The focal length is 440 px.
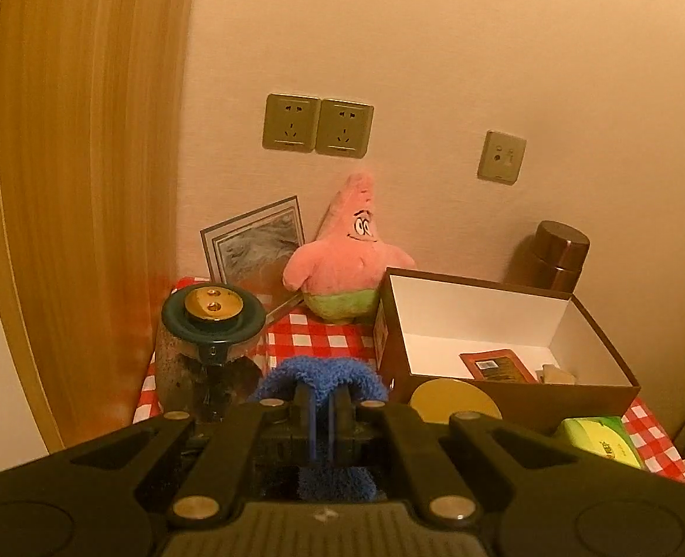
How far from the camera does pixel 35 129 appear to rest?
19.8 cm

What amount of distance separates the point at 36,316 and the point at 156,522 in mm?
244

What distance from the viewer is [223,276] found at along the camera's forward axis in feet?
1.869

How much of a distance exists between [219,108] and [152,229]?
0.236 metres

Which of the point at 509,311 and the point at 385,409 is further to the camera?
the point at 509,311

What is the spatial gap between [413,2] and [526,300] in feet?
1.723

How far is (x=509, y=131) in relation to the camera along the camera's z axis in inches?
28.62

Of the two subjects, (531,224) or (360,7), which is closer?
(360,7)

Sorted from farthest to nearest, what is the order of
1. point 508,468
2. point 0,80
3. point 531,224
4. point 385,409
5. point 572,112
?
point 531,224, point 572,112, point 0,80, point 385,409, point 508,468

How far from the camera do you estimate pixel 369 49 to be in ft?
2.069

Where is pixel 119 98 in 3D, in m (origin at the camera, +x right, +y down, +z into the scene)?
(-0.201, -0.164, 0.338)

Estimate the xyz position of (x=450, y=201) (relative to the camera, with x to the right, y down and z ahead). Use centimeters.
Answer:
(19.7, -14.1, 77.6)

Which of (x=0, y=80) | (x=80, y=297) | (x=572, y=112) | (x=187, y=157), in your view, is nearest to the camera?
(x=0, y=80)

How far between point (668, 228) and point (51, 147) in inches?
48.17

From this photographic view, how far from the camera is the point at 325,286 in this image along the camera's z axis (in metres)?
0.666

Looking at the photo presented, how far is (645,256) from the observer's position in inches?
36.16

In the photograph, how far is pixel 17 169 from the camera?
0.188m

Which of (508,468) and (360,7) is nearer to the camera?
(508,468)

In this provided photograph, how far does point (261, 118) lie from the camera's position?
0.660 meters

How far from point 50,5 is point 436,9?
0.614m

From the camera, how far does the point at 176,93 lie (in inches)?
22.54

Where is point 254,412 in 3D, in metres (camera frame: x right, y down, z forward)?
(-0.020, 0.031, 0.095)

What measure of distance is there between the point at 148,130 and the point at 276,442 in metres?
0.466
